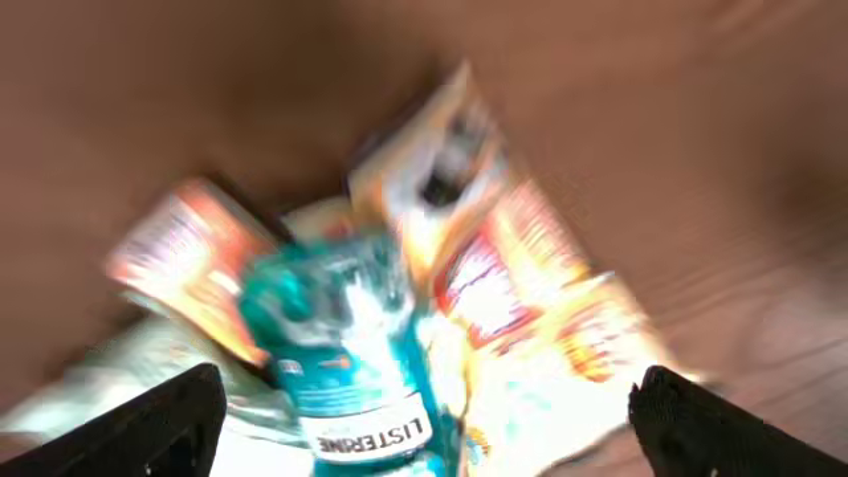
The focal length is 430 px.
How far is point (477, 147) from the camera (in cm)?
22.6
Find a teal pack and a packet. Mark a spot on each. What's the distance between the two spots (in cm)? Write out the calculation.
Teal pack: pixel (331, 312), depth: about 16.4 cm
Packet: pixel (180, 257), depth: about 16.5 cm
Offset in the image plane: about 6.2 cm
Depth offset = 16.5 - 16.4 = 0.1 cm
Straight-line distance = sqrt(offset in the image plane^2 + depth offset^2) = sqrt(6.2^2 + 0.1^2) = 6.2 cm
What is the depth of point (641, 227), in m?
0.26
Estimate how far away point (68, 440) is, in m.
0.06
